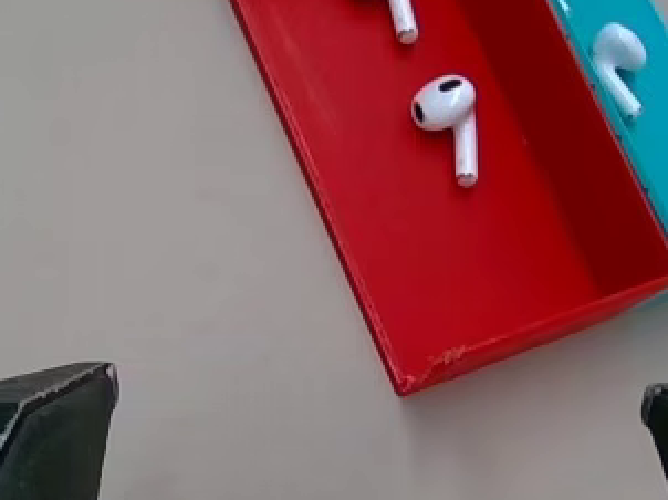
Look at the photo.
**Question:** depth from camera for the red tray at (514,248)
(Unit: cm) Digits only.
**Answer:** 25.3

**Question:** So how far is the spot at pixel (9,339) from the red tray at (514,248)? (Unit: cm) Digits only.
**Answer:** 14.0

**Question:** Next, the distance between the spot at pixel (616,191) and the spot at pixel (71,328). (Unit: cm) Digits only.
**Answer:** 14.8

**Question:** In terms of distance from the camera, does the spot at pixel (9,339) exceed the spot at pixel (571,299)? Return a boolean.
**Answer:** False

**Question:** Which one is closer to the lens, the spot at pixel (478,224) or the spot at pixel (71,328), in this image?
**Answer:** spot at pixel (71,328)

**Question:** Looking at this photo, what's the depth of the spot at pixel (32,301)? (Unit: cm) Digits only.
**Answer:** 21.1

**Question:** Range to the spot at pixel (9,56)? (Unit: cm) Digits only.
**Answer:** 23.8

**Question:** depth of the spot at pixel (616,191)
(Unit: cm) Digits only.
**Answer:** 24.1

